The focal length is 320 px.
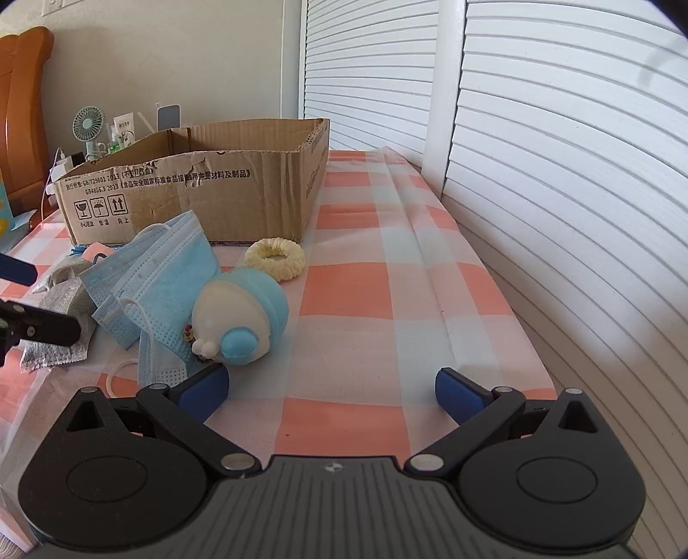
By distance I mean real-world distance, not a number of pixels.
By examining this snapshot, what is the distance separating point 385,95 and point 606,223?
46.9 cm

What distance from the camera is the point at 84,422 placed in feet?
0.21

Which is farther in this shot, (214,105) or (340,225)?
(214,105)

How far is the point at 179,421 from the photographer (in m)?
0.07

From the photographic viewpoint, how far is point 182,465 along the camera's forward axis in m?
0.05

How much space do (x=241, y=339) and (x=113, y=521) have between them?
3.98 inches

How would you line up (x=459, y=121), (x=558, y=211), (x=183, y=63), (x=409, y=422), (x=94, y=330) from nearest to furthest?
(x=409, y=422) < (x=94, y=330) < (x=558, y=211) < (x=459, y=121) < (x=183, y=63)

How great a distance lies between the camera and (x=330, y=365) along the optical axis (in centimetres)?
15.7

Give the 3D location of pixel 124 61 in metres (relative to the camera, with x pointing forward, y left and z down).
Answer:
(0.637, 0.659, -0.733)

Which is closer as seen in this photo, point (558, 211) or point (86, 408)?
point (86, 408)

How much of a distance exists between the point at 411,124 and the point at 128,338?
51.4 centimetres

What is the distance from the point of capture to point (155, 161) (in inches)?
7.96

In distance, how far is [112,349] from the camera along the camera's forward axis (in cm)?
15.8

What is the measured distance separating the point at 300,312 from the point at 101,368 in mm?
126

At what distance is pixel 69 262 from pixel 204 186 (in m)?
0.14

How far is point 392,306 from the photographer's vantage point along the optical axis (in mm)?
192

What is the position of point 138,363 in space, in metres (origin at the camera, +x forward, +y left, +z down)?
(0.137, 0.098, 0.034)

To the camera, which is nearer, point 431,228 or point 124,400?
point 124,400

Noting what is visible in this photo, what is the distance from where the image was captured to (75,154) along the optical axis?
679 mm

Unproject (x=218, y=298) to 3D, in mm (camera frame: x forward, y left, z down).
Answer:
(133, 50, 1)

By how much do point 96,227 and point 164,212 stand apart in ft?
0.28

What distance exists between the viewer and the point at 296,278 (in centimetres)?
21.8

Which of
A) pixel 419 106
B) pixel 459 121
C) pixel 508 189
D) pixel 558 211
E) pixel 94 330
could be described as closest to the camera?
pixel 94 330
